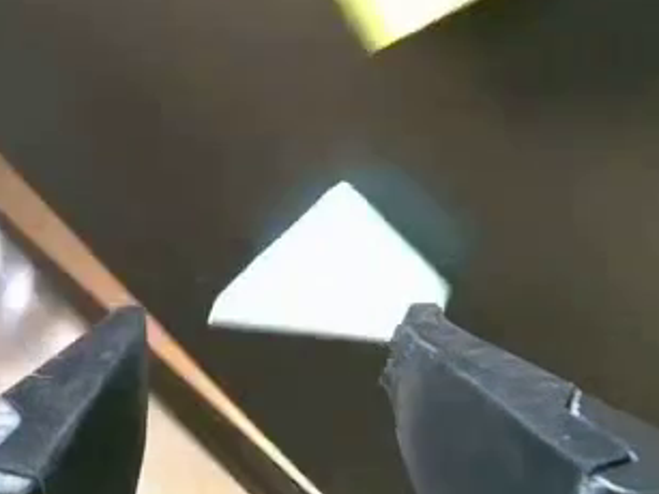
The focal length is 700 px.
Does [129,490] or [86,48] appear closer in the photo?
[129,490]

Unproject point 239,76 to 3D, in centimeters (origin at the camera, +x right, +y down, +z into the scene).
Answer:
(-2.6, -4.8, 19.3)

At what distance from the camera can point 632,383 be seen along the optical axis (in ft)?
0.65

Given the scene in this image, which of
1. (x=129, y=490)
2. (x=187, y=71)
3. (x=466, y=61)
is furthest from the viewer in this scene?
(x=187, y=71)

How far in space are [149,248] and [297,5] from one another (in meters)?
0.10

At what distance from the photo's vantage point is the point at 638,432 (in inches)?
2.85

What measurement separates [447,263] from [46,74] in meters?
0.14

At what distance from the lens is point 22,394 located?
7.1 centimetres

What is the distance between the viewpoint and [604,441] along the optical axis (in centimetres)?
7.0

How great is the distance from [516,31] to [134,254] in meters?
0.14

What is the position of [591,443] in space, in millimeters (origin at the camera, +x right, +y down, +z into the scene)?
(23, 18, 69)

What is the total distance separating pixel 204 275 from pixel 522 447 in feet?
0.54

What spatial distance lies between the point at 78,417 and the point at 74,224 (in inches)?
7.20

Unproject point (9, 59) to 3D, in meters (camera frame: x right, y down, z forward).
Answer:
(-0.105, -0.062, 0.213)

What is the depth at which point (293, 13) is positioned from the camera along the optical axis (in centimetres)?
18.1

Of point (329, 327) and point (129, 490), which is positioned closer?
point (129, 490)

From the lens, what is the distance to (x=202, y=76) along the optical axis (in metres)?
0.20

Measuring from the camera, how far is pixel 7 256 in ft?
0.83

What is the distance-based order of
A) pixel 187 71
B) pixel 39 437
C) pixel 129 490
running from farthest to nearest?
pixel 187 71
pixel 129 490
pixel 39 437

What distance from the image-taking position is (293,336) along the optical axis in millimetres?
226

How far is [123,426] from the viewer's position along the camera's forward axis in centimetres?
8.2

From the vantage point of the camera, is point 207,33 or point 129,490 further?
point 207,33

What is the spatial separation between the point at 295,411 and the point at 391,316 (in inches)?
2.73
